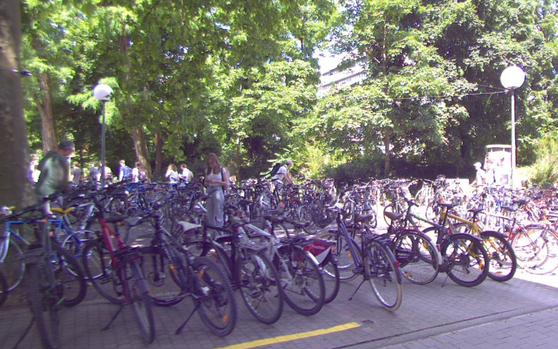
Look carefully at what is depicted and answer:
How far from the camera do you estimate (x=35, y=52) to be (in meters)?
24.2

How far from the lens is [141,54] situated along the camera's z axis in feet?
34.9

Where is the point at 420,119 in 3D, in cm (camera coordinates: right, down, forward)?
(592, -221, 1748)

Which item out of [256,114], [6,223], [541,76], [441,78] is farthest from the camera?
[541,76]

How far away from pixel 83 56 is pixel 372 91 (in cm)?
1568

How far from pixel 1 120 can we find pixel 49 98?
25.6 m

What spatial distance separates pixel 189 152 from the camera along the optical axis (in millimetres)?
34880

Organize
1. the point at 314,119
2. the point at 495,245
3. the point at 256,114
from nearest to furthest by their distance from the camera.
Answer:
the point at 495,245 → the point at 314,119 → the point at 256,114

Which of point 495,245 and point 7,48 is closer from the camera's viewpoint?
point 7,48

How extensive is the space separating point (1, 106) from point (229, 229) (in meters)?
3.35

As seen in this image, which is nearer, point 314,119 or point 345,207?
point 345,207

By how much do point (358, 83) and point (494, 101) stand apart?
10.6 meters

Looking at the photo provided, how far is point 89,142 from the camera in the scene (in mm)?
29087

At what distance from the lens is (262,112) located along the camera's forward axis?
23.8 m

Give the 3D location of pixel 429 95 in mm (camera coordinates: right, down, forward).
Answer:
(7025, -3513, 19494)

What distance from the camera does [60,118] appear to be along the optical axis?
33.0 metres

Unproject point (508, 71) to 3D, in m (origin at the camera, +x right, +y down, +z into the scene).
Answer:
(5.74, -2.49, 10.19)

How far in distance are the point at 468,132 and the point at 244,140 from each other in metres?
15.6

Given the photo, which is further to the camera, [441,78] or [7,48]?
[441,78]

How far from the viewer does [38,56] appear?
24.3m

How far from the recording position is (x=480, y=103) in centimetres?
2409

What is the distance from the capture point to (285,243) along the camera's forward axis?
26.2ft

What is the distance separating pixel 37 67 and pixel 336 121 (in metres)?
15.2
